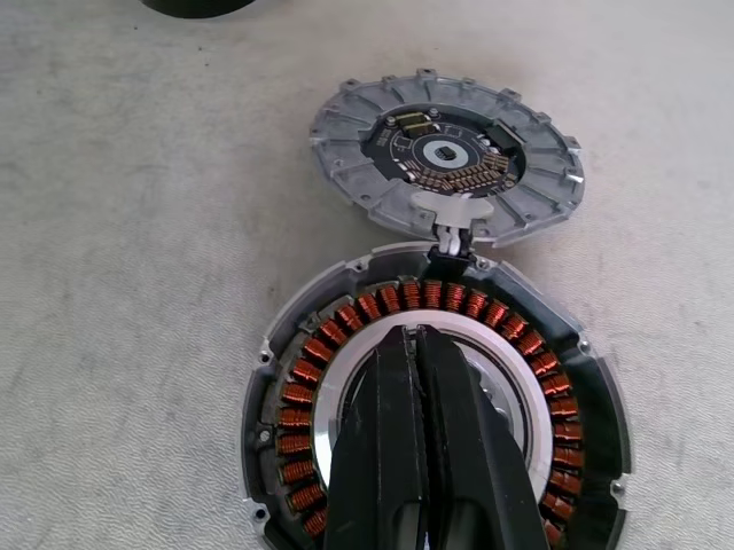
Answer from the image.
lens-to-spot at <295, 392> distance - 0.11 m
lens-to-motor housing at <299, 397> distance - 0.11 m
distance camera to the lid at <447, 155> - 0.15 m
